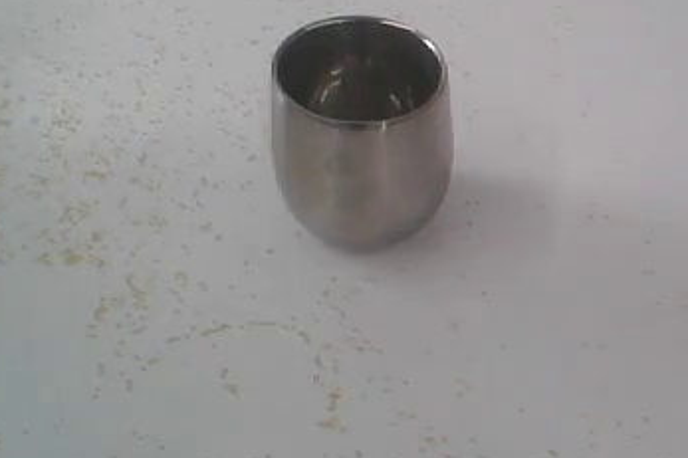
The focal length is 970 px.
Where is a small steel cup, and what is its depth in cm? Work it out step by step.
Pixel: (359, 106)
Endpoints: (362, 16), (362, 248)
Apparent span = 248 - 16 = 232 px
Real span ≈ 9.3 cm
Distance from the camera = focal length * real span / apparent span = 970 * 9.3 / 232 = 38.9 cm
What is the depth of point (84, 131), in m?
0.45
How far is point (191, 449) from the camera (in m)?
0.35
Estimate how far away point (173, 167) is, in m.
0.44
